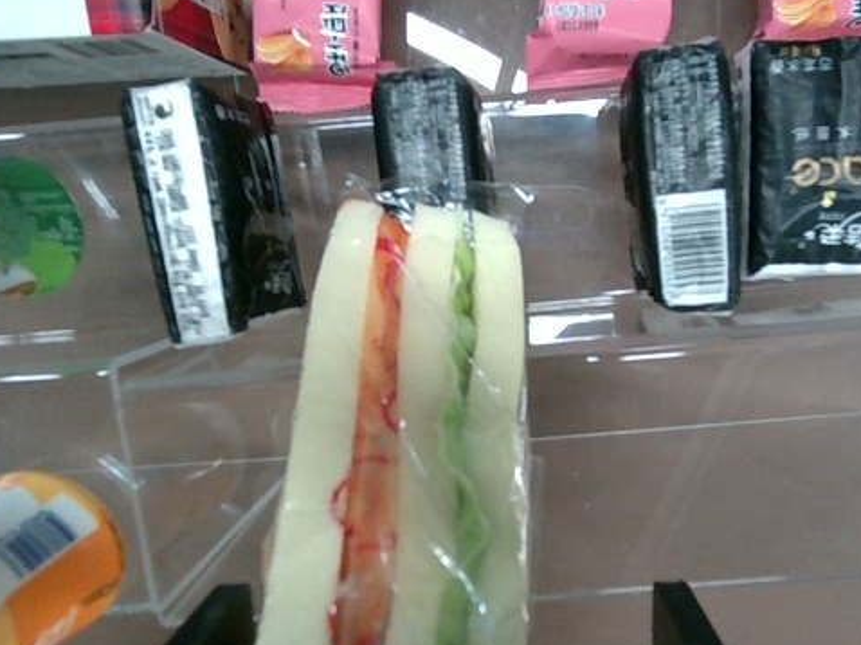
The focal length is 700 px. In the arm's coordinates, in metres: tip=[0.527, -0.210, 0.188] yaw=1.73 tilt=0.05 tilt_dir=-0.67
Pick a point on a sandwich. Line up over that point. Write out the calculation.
Sandwich: at (393, 626)
Where the gripper would land: (459, 590)
Gap right in the image ≈ -0.009 m
Gap up in the image ≈ 0.009 m (measured in the arm's xy plane; from this camera angle, the point appears below the landing spot)
Image right, in the arm's axes = (cos(yaw), sin(yaw)) = (cos(1.73), sin(1.73)) = (-0.159, 0.987)
Image up, in the arm's axes = (-sin(yaw), cos(yaw)) = (-0.987, -0.159)
Move = gap right × image right + gap up × image up = -0.009 × (-0.159, 0.987) + 0.009 × (-0.987, -0.159) = (-0.007, -0.010) m
Goal = tip + move = (0.527, -0.210) + (-0.007, -0.010) = (0.520, -0.220) m
Length of the move = √((-0.007)² + (-0.010)²) = 0.012 m
Lined up to begin with (within 0.02 m)? 0.012 < 0.02, so yes
